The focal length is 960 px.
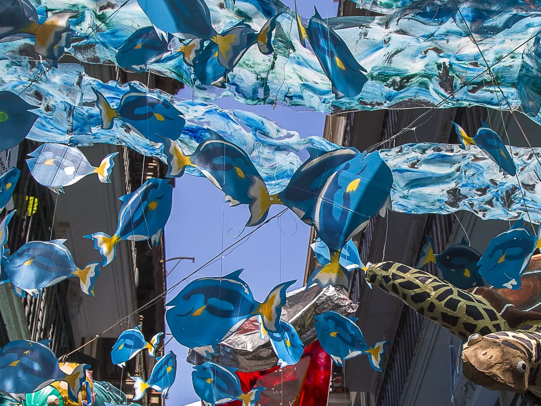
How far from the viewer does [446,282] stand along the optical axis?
502 centimetres

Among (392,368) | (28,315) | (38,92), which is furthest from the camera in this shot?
(392,368)

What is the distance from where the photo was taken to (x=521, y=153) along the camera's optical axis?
485 cm

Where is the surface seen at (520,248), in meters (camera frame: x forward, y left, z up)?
(4.44, -1.18, -0.21)

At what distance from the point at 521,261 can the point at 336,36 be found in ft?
5.43

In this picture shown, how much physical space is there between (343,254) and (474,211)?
76cm

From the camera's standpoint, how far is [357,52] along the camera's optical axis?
13.4 feet

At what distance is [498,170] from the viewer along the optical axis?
4893mm

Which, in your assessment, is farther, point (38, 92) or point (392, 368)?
point (392, 368)

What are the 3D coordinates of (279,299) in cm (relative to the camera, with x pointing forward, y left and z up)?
(501, -5, -51)

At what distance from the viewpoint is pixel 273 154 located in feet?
15.4

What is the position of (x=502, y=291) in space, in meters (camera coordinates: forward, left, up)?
(4.83, -1.20, -0.46)

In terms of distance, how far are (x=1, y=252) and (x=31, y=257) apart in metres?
0.14

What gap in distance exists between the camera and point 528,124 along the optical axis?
34.3 ft

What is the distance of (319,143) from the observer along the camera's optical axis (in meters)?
4.63

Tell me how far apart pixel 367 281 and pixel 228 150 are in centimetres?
130

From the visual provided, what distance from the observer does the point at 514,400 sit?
432 inches

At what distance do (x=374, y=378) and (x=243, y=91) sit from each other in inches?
713

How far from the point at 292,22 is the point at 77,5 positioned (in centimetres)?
87

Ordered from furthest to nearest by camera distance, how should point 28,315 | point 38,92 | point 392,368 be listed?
point 392,368 > point 28,315 > point 38,92

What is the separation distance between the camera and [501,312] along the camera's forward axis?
4.73 meters

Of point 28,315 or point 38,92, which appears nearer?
point 38,92
